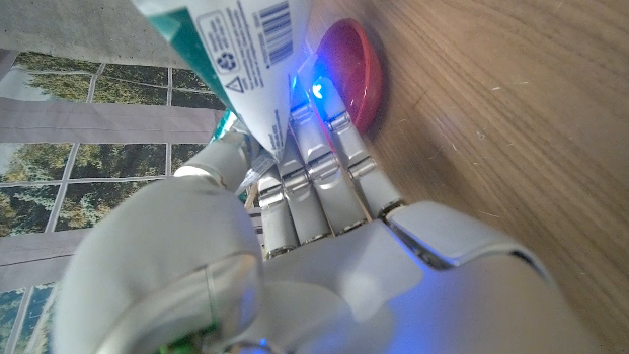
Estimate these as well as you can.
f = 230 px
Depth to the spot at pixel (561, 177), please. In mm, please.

Approximately 157 mm.

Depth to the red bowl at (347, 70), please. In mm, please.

Approximately 350 mm.

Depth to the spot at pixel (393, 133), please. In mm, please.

Approximately 291 mm.

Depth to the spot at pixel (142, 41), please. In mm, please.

Approximately 792 mm.

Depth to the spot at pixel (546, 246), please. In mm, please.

Approximately 163 mm.

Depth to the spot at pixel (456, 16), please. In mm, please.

Approximately 221 mm.

